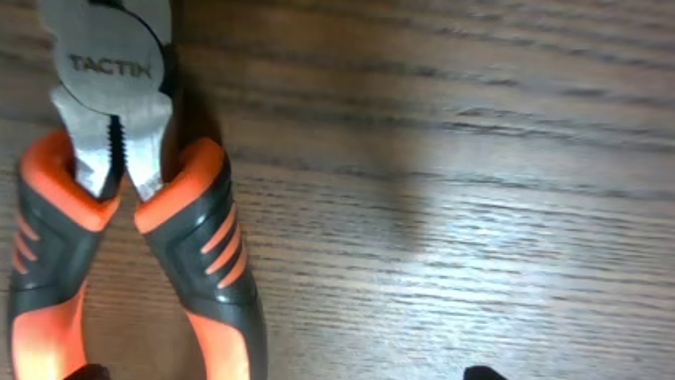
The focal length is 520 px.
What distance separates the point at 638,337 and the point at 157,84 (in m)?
0.121

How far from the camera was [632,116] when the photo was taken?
0.326ft

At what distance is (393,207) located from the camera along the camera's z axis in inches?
4.15

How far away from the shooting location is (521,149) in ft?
0.332

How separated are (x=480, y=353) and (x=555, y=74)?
0.067 meters

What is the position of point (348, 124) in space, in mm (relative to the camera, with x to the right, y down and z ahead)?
(2, -12, 96)

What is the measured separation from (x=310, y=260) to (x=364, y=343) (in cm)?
2.8

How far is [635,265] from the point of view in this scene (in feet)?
0.383

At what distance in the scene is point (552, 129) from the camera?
0.326 feet

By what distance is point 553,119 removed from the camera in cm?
9.9

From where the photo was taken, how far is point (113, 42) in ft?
0.241

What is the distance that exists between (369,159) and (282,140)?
17mm

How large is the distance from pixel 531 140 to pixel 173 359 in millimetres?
93

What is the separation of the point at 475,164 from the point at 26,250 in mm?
83

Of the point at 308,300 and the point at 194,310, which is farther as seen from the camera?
the point at 308,300

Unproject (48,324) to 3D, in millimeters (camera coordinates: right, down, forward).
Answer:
(-55, 26, 93)

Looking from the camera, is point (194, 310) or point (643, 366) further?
point (643, 366)

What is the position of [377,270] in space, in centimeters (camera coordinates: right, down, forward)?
(0.8, 1.7, 11.3)

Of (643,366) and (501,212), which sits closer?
(501,212)

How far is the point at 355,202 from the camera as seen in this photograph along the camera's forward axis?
104mm

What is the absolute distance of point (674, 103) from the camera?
0.099 metres
